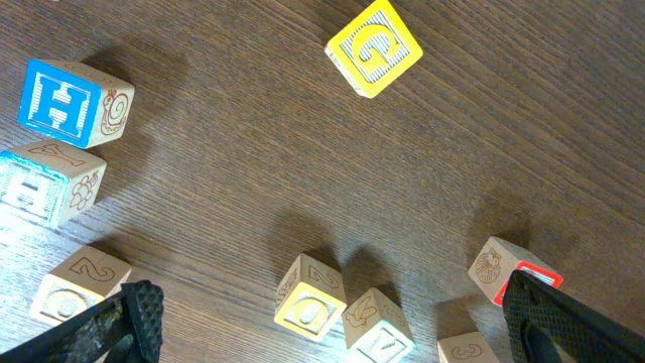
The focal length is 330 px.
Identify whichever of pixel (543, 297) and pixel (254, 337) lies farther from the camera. pixel (254, 337)
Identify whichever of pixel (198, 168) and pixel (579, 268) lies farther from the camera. pixel (579, 268)
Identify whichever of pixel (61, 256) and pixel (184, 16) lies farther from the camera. pixel (61, 256)
